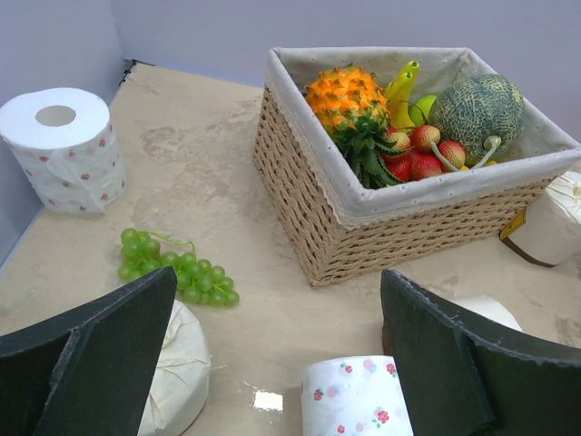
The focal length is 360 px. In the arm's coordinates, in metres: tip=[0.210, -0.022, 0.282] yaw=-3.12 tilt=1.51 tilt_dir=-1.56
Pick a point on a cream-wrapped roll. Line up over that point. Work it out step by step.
Cream-wrapped roll: pixel (180, 385)
Going straight down, the gripper lands at: (238, 407)
Gap right in the picture ≈ -0.049 m
Gap up in the picture ≈ -0.006 m, after correcting for the viewing angle (in raw pixels, the point is above the landing spot)
Picture right, in the arm's axes = (cos(yaw), sin(yaw)) = (cos(-3.12), sin(-3.12)) = (-1.000, -0.022)
Picture up, in the arm's axes = (-sin(yaw), cos(yaw)) = (0.022, -1.000)
Move = gap right × picture right + gap up × picture up = -0.049 × (-1.000, -0.022) + (-0.006) × (0.022, -1.000) = (0.049, 0.007) m
Goal = tip + move = (0.210, -0.022) + (0.049, 0.007) = (0.259, -0.015) m
Distance to move = √(0.049² + 0.007²) = 0.049 m
Lined up to begin with (within 0.02 m)? 0.049 ≥ 0.02, so no
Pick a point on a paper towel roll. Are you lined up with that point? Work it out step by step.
Paper towel roll: pixel (57, 131)
Going straight down, the gripper lands at: (238, 407)
Gap right in the picture ≈ -0.224 m
Gap up in the picture ≈ 0.242 m
Picture right, in the arm's axes = (cos(yaw), sin(yaw)) = (cos(-3.12), sin(-3.12)) = (-1.000, -0.022)
Picture up, in the arm's axes = (-sin(yaw), cos(yaw)) = (0.022, -1.000)
Move = gap right × picture right + gap up × picture up = -0.224 × (-1.000, -0.022) + 0.242 × (0.022, -1.000) = (0.229, -0.237) m
Goal = tip + move = (0.210, -0.022) + (0.229, -0.237) = (0.439, -0.259) m
Distance to move = √(0.229² + (-0.237)²) = 0.330 m
Lined up (within 0.02 m)? 0.330 ≥ 0.02, so no
